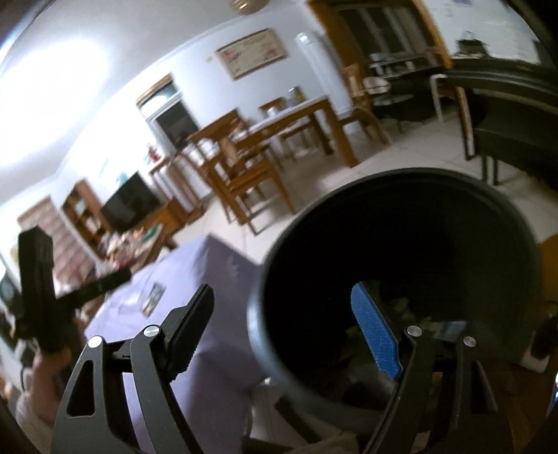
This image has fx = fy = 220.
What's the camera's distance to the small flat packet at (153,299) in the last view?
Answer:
0.32 m.
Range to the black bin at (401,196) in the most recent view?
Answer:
0.23 m.
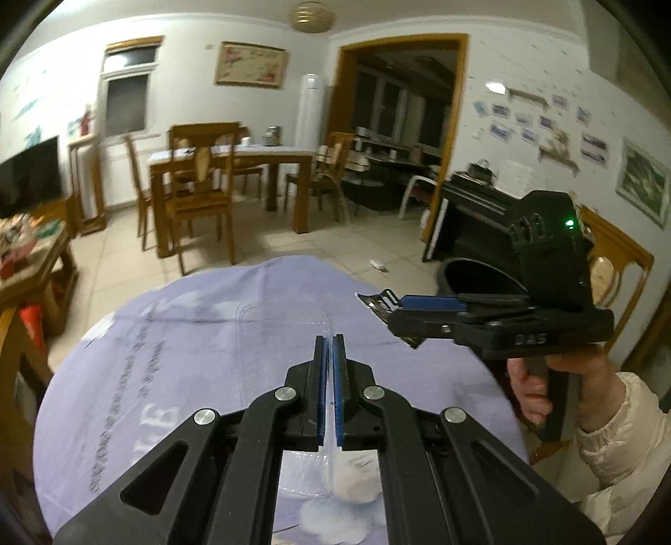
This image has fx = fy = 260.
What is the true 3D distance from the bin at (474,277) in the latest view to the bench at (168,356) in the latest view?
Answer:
0.61 m.
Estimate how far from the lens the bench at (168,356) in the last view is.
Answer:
0.24 m.
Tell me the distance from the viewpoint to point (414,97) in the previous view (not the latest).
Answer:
1.94 m.
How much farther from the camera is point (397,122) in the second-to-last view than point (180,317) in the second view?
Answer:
2.14 m.
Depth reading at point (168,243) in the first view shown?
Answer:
2.18 m.
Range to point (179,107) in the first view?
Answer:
2.79 m.
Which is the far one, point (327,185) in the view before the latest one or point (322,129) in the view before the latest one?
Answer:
Point (322,129) in the view before the latest one.
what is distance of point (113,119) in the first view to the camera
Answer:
2.49 m.
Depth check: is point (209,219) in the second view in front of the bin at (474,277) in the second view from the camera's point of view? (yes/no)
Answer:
No.
